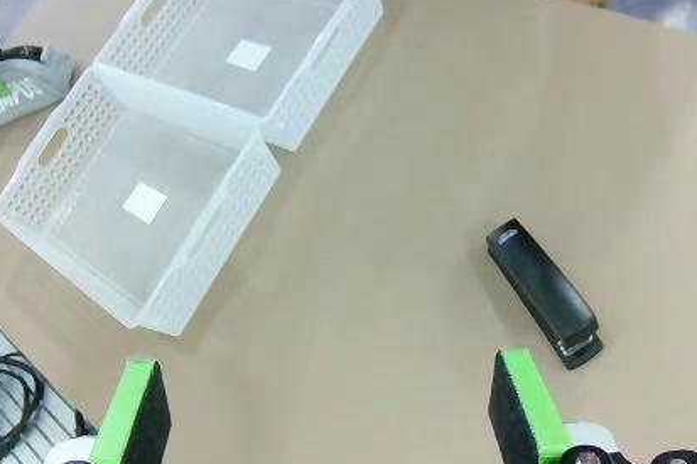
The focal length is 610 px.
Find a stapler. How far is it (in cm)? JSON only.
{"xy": [542, 291], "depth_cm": 40.5}
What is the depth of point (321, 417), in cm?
47.7
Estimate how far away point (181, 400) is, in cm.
53.1
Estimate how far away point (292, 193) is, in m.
0.588
